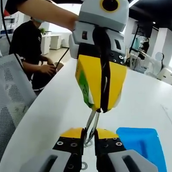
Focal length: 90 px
distance from camera to the surface at <17, 87>? No need to be exact. Tell me briefly. Roughly 23 cm from the viewpoint.
Can you estimate how far the surface at <140, 64> is from the surface at <94, 54>? No need to be exact. Tell me briefly. Just about 256 cm.
Depth check: which is nearer the camera, the surface at <140, 64> or the surface at <156, 125>? Tell me briefly. Pretty sure it's the surface at <156, 125>.
The surface at <79, 39> and the surface at <24, 82>: which of them is farther from the lens? Tell me briefly. The surface at <24, 82> lies farther out.
Let me know the depth of the surface at <147, 103>. No need to be exact. Tell me briefly. Depth: 36 cm.
Give me the range from the camera to the surface at <94, 54>. No need to be exact. Tell me briefly. Estimated at 9 cm.
Between the surface at <17, 87> and the surface at <79, 39>, how far is it? No need to be exact. Tell me briefly. Around 25 cm.
